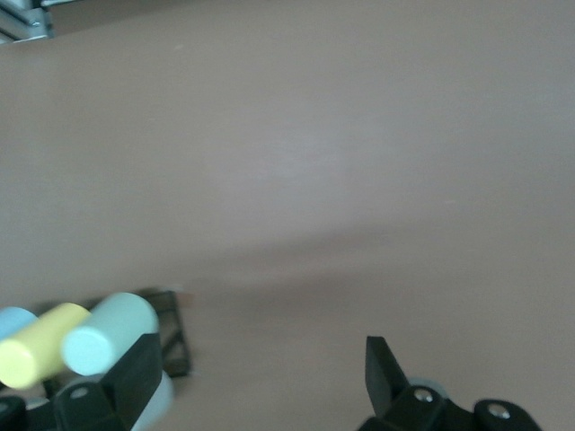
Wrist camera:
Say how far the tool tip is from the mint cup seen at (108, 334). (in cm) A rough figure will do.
Close to 29 cm.
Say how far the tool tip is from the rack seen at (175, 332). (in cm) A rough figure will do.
Close to 40 cm.
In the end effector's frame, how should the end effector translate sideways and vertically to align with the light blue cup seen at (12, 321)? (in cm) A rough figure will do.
Shift 33 cm left and 10 cm down.
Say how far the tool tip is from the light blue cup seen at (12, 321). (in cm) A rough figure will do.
Close to 44 cm.
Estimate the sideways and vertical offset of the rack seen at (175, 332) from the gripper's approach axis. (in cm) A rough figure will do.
It's 16 cm left and 15 cm down.
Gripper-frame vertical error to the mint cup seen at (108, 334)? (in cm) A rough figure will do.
The gripper should go 9 cm down.
